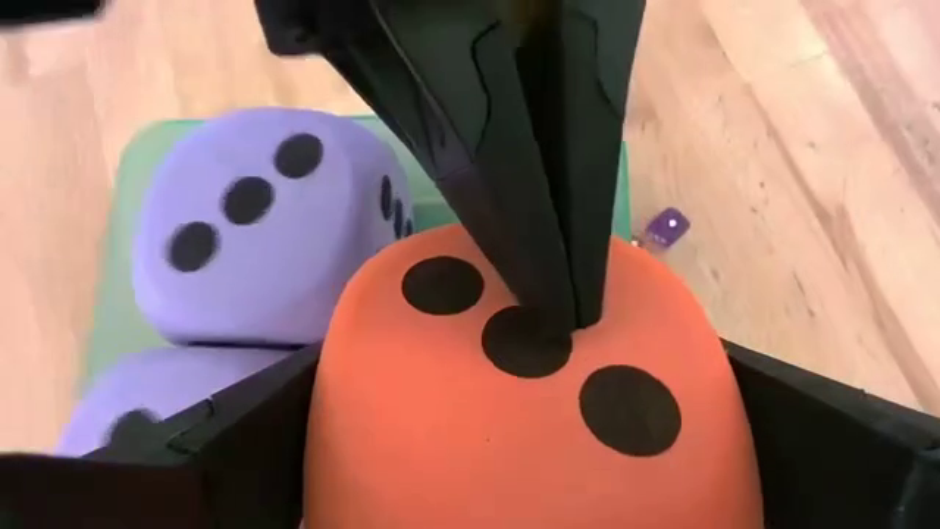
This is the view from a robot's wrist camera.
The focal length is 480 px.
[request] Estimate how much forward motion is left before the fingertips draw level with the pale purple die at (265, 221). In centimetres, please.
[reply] Looks like 4.2 cm.
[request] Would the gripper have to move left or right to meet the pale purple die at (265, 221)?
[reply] It's left for the pale purple die at (265, 221).
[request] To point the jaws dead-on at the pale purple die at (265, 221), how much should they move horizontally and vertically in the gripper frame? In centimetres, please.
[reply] Move 7.3 cm left and 2.0 cm up.
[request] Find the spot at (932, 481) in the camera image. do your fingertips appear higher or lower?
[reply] The fingertips are higher in the camera image.
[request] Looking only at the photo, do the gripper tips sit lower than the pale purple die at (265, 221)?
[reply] Yes.
